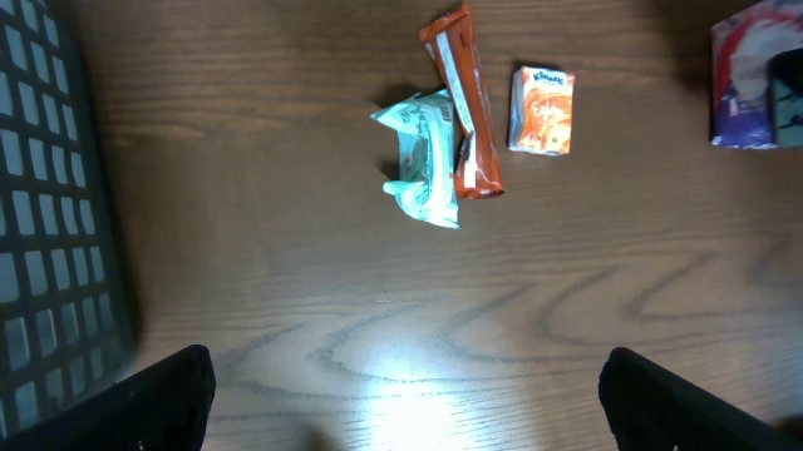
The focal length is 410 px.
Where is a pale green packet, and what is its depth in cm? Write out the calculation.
Pixel: (419, 117)
Endpoints: (412, 98), (417, 218)
Span in pixels = √((417 − 412)² + (218 − 98)²) = 120 px
Physical span ≈ 10.0 cm
Distance = focal length × physical span ÷ span in pixels = 410 × 10.0 ÷ 120 = 34.2 cm
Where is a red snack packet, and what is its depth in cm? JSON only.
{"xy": [447, 35], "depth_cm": 36.4}
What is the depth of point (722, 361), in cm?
41.4
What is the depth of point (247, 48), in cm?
36.6
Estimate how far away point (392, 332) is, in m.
0.381
